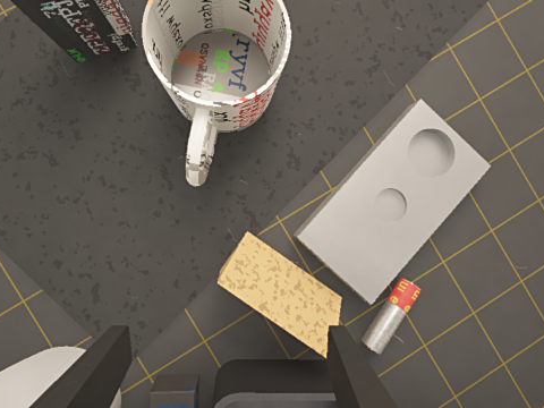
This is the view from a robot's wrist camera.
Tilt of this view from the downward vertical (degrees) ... 7 degrees
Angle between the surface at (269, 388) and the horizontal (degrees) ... 88 degrees
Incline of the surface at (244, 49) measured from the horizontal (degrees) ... 0 degrees
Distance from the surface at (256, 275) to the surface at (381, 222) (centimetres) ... 9 centimetres
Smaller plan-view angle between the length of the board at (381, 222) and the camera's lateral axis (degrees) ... 48 degrees
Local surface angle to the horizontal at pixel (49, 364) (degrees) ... 85 degrees
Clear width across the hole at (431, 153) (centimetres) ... 3 centimetres
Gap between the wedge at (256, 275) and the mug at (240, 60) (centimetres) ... 5 centimetres
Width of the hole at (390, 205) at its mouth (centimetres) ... 2 centimetres
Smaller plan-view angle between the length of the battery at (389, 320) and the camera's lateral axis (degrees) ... 56 degrees
